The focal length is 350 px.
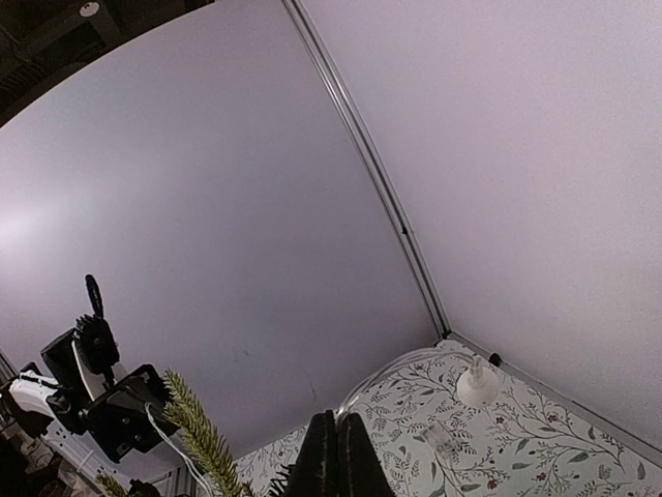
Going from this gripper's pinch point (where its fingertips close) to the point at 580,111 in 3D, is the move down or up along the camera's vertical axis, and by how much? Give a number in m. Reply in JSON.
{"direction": "up", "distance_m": 0.182}

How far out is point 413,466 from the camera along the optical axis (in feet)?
1.654

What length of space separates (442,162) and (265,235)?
1.257 feet

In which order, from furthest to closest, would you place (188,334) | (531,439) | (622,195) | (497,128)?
(188,334) → (531,439) → (497,128) → (622,195)

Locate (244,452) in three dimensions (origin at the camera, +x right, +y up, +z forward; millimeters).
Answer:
(-220, -515, 758)

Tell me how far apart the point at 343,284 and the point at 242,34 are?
1.959ft

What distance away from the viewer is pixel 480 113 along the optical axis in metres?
0.400

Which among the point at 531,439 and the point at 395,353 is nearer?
the point at 531,439

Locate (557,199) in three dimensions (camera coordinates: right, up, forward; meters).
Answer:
(0.260, 0.054, 0.350)

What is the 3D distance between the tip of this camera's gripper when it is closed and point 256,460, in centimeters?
74.2

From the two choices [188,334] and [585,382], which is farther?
[188,334]

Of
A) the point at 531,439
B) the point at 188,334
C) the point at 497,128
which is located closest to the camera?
the point at 497,128

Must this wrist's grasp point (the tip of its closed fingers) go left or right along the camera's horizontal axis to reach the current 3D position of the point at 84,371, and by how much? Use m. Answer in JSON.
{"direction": "left", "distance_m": 0.247}

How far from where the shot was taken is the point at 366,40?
1.765 feet

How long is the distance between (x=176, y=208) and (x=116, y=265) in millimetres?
181

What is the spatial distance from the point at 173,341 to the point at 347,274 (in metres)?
0.414

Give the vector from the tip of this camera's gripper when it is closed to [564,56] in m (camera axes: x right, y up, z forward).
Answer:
(0.215, 0.230, 0.154)

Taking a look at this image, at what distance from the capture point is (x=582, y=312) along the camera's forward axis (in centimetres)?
37.7

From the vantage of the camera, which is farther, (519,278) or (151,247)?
(151,247)

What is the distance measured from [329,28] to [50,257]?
2.505 feet

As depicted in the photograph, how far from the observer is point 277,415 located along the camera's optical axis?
0.781 m

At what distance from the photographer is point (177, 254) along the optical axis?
67.9 centimetres

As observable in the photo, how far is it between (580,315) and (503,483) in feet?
0.873

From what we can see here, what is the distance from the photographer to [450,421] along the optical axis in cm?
55.8

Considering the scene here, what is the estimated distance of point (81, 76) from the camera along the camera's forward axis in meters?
0.563

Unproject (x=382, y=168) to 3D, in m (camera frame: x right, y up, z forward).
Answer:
(0.107, 0.168, 0.745)

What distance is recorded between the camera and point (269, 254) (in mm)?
731
